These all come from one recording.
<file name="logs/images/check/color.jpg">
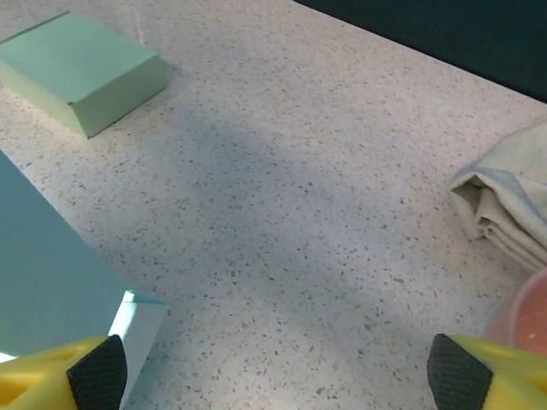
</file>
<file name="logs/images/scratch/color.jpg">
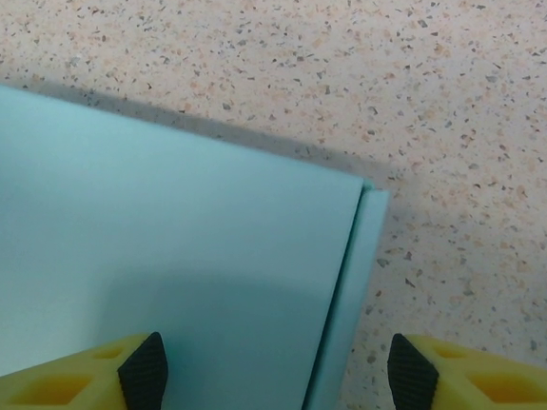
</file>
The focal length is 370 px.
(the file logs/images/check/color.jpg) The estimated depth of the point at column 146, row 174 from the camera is 33.0cm.
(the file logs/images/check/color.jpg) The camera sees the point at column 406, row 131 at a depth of 36.5cm.
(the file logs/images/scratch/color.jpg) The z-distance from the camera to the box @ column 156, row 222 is 10.7cm.
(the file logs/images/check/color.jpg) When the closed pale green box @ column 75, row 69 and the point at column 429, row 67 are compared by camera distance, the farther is the point at column 429, row 67.
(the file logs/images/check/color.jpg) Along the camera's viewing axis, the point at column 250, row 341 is 24.1cm out.
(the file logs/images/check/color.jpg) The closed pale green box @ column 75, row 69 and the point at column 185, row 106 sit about 10.8cm from each other.
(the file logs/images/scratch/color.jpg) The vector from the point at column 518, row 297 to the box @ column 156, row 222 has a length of 12.7cm.
